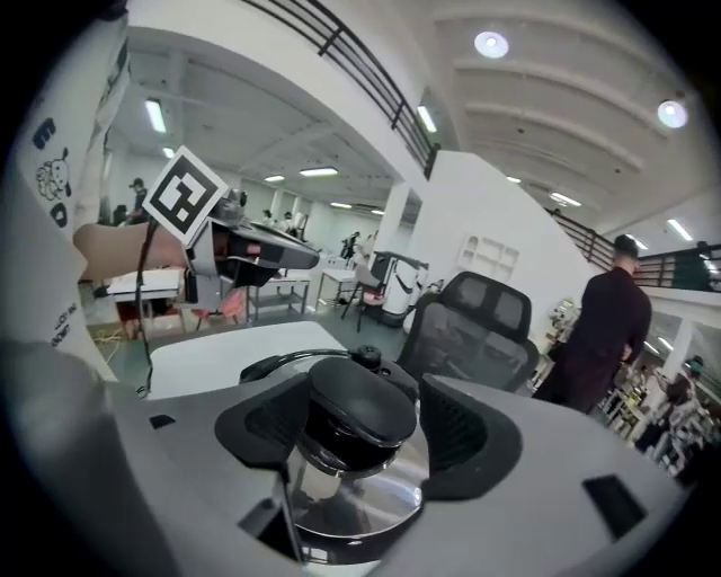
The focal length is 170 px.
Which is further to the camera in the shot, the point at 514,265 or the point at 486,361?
the point at 514,265

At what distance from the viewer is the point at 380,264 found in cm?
279.0

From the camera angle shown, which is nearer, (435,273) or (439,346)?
(439,346)

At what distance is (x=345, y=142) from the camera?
2.53 m

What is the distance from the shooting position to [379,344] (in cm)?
230.1

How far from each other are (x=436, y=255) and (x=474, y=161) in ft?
7.78

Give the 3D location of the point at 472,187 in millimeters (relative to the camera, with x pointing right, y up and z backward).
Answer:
(2317, 2204, -2987)

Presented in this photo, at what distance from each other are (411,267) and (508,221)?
2.30m

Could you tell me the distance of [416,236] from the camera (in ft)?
12.78

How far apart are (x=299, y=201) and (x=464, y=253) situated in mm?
5450

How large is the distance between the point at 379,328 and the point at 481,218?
302.6 centimetres

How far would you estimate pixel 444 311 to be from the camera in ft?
2.21

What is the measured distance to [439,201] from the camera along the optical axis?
3474mm

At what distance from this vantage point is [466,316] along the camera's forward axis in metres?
0.61

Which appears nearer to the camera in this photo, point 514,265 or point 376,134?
point 376,134

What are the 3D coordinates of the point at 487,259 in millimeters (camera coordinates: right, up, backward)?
(2391, 591, -2892)

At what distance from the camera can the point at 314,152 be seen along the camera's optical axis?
3100mm
